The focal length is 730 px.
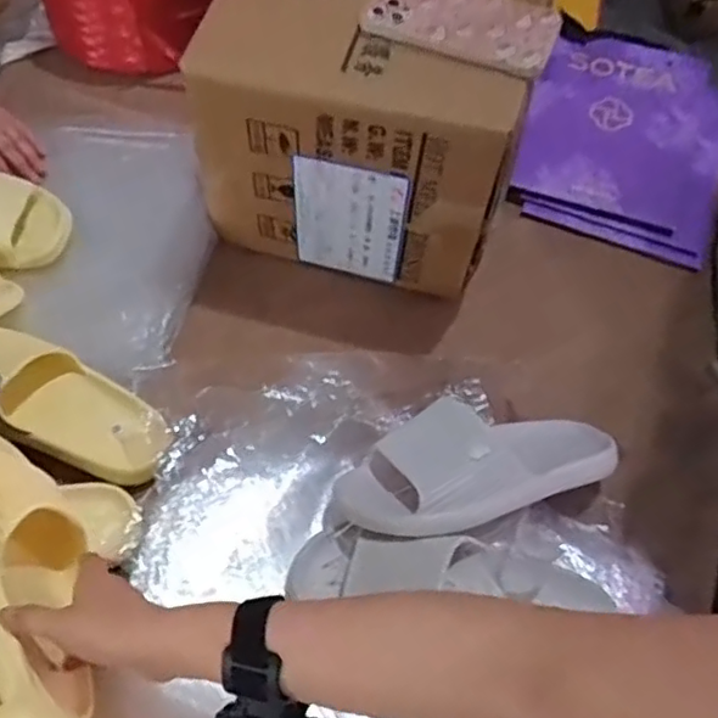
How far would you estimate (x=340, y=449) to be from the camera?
2.178 feet

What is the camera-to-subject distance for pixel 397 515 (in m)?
0.577

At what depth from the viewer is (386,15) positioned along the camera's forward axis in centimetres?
61.6

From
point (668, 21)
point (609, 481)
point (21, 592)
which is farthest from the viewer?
point (668, 21)

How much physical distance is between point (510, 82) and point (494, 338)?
0.243 meters

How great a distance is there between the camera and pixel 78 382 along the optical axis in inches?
26.96

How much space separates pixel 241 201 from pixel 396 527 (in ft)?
1.155

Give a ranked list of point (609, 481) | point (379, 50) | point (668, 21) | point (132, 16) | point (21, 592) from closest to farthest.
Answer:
point (21, 592)
point (379, 50)
point (609, 481)
point (132, 16)
point (668, 21)

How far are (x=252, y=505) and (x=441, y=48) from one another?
0.405 meters

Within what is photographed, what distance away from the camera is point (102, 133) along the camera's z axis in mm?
830

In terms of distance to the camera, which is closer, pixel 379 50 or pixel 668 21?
pixel 379 50

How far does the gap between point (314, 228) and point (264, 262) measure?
7.6 centimetres

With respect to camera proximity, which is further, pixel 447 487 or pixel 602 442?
pixel 602 442

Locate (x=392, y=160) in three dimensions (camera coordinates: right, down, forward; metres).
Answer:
(0.028, -0.167, 0.623)

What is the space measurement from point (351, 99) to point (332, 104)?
0.015 m

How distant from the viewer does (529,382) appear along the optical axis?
71.2cm

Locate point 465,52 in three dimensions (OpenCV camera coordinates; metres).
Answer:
(0.083, -0.241, 0.592)

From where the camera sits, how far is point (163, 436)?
24.10 inches

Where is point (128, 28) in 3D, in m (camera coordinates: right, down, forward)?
(-0.276, -0.393, 0.875)

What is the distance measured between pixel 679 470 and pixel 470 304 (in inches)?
10.04

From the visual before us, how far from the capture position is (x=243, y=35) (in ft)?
1.994

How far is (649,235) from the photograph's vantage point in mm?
795
